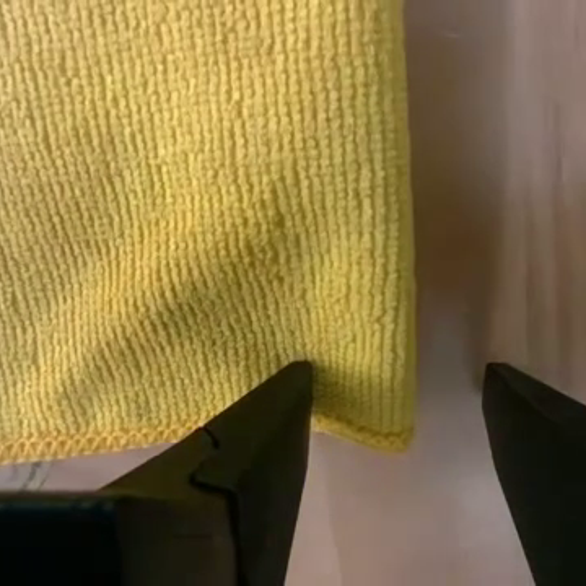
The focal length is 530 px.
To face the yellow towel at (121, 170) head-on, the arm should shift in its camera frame up.
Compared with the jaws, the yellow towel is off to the left.
